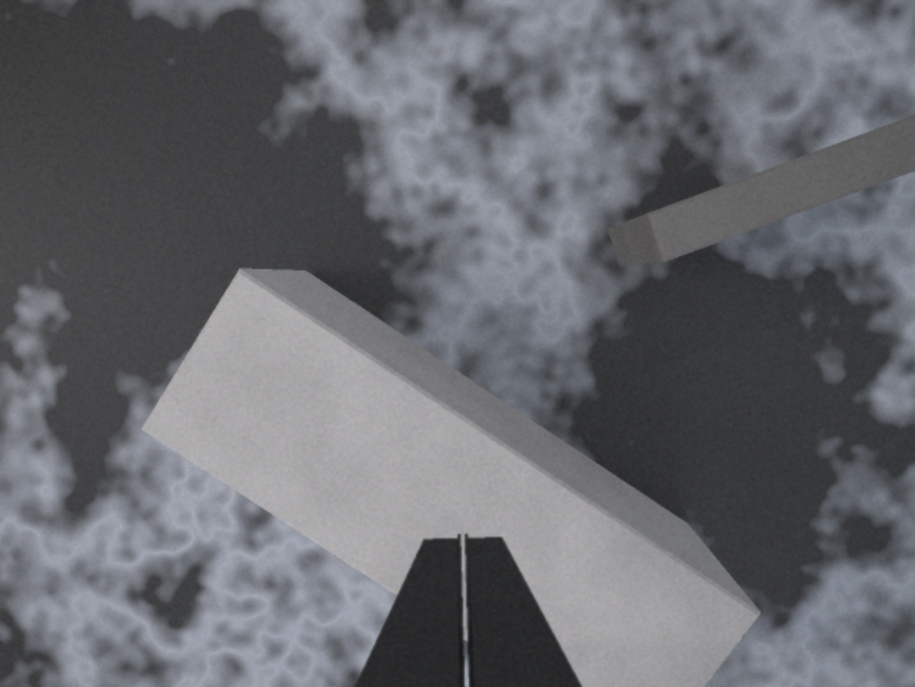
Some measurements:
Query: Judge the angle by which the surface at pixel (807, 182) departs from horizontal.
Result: 0 degrees.
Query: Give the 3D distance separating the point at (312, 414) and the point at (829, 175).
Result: 0.12 m.
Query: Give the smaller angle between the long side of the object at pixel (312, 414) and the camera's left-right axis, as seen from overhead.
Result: 33 degrees.
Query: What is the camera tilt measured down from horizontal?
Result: 84 degrees.
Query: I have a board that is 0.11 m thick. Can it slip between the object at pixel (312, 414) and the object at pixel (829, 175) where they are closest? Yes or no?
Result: No.
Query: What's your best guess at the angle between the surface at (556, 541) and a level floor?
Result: 0 degrees.
